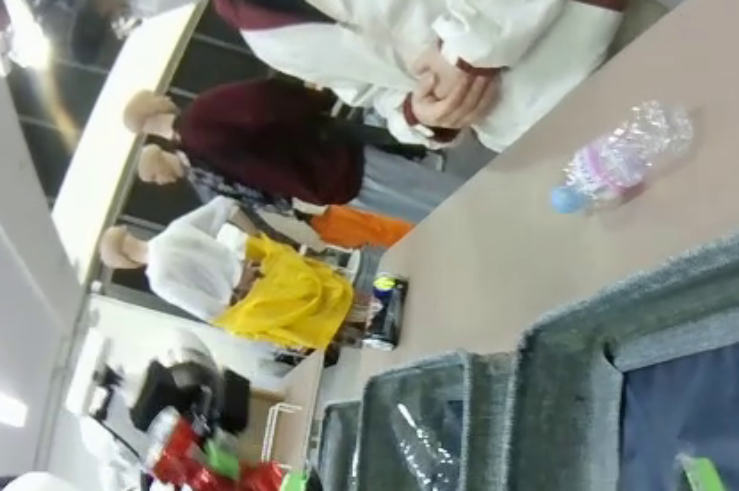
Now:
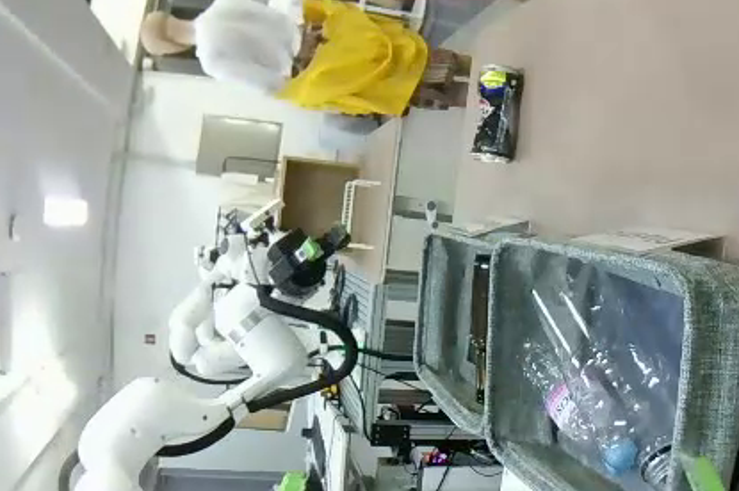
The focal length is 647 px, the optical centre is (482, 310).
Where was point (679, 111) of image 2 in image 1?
[496, 278]
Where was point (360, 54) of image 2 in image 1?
[292, 291]
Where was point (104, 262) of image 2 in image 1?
[35, 469]
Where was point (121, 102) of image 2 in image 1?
[68, 318]
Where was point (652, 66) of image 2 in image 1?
[484, 253]
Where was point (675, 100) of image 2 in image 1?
[495, 272]
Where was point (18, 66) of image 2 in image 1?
out of view
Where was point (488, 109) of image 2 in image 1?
[379, 306]
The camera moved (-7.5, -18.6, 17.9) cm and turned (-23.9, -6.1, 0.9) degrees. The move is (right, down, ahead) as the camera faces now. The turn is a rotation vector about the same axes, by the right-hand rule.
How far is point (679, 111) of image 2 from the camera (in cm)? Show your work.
Same point in image 1: (496, 278)
Lens distortion: too large to triangulate
Estimated depth ≈ 53.2 cm
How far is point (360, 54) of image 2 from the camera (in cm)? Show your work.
Same point in image 1: (292, 291)
Lens distortion: too large to triangulate
Estimated depth ≈ 234.1 cm
